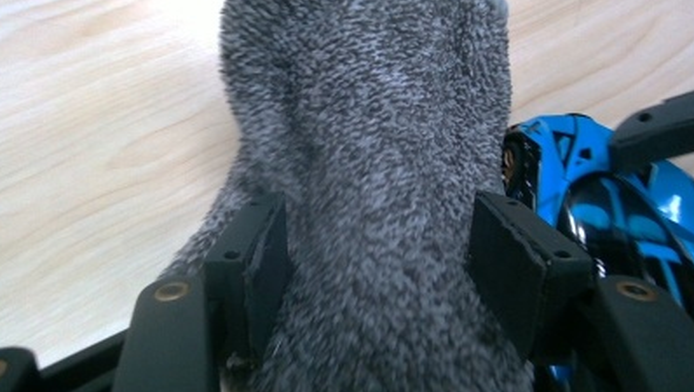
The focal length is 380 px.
Relative to the camera, the spot at (530, 82) sits at a depth of 17.4 centimetres.
Looking at the spot at (637, 211) and the spot at (260, 258), the camera sits closer to the spot at (260, 258).
Along the camera's viewing axis, the grey sock at (367, 162) is 9.1 centimetres out.
From the lens, the spot at (103, 331) is about 10.6 centimetres away.
